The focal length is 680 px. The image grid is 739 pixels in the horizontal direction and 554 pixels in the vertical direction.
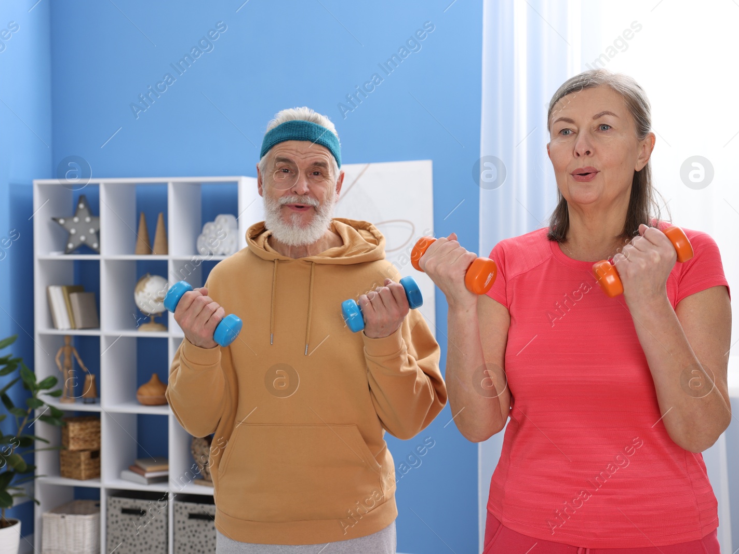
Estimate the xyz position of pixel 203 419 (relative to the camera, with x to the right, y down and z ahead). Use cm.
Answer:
(-35, 30, 143)

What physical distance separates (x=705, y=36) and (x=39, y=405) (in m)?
3.13

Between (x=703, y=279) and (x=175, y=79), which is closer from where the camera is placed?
(x=703, y=279)

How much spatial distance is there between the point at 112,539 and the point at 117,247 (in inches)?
53.9

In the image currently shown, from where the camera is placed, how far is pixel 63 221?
329cm

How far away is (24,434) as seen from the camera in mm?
3315

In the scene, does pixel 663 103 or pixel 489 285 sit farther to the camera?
pixel 663 103

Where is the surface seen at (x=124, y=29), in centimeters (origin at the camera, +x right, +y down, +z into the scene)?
(-125, -126, 348)

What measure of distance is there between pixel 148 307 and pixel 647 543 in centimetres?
258

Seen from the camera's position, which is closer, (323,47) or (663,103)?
(663,103)

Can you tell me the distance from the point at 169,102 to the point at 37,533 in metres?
2.21

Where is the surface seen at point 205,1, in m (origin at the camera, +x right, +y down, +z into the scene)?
(-0.81, -1.36, 3.35)

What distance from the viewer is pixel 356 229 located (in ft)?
5.66

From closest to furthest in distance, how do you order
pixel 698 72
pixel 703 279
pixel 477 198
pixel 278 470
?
pixel 703 279 < pixel 278 470 < pixel 698 72 < pixel 477 198

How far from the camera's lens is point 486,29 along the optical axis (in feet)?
9.12

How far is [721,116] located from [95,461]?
312 cm

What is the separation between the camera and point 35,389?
9.98 feet

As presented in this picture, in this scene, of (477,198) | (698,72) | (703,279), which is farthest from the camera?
(477,198)

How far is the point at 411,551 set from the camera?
3.13 meters

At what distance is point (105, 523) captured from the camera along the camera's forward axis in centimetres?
321

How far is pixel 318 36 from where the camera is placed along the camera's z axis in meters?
3.19

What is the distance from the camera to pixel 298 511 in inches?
54.0

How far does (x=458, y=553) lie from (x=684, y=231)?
230cm
